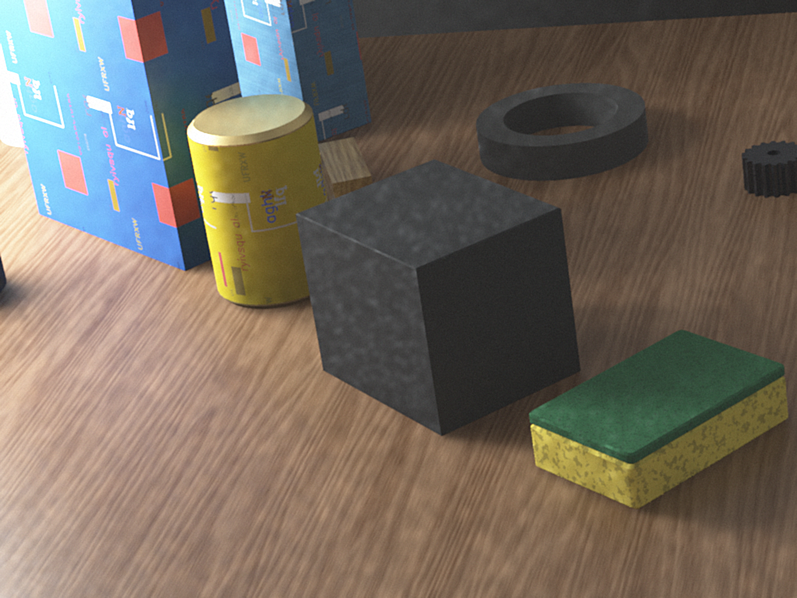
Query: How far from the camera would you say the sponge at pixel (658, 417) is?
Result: The sponge at pixel (658, 417) is at a depth of 1.06 m.
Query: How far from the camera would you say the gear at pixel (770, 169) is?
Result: The gear at pixel (770, 169) is at a depth of 1.35 m.
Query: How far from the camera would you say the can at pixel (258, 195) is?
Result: The can at pixel (258, 195) is at a depth of 1.27 m.
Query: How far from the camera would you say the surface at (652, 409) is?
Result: The surface at (652, 409) is at a depth of 1.07 m.
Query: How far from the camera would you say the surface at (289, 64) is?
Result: The surface at (289, 64) is at a depth of 1.53 m.
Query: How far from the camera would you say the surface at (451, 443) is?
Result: The surface at (451, 443) is at a depth of 1.13 m.
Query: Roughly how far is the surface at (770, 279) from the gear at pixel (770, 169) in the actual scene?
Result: Measured point to point, the surface at (770, 279) and the gear at pixel (770, 169) are 0.12 m apart.
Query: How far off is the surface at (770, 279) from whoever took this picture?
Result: Measured from the camera, the surface at (770, 279) is 1.25 m away.
